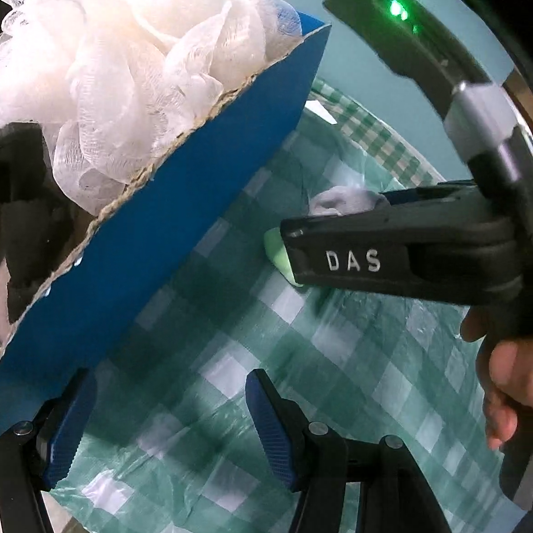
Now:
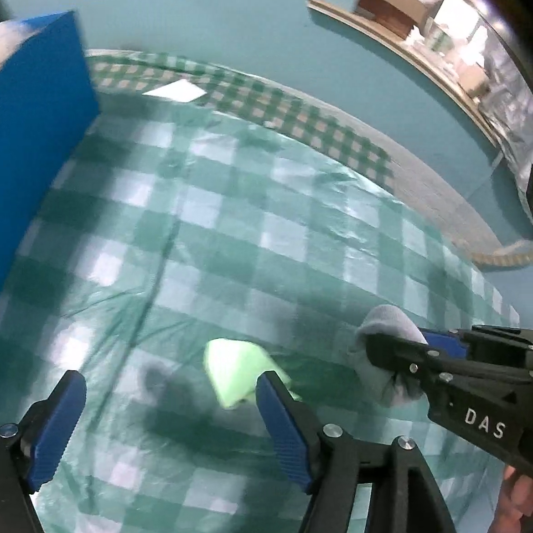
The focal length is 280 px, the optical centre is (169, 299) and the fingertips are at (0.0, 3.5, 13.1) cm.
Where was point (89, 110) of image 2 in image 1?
[291, 124]
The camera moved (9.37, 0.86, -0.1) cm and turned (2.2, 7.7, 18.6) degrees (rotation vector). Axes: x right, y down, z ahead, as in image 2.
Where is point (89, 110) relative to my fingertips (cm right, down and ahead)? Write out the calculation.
Same point in image 1: (291, 124)
Lens distortion: too large to triangulate
Estimated depth ≈ 19.4 cm
Right of the camera ≈ -6.9 cm
Down from the camera ≈ -16.3 cm
From the fingertips = (right, down, depth) − fingertips = (-6.9, -16.3, 19.4) − (0.0, 3.5, 13.1) = (-6.9, -19.8, 6.3) cm
Between the fingers? no
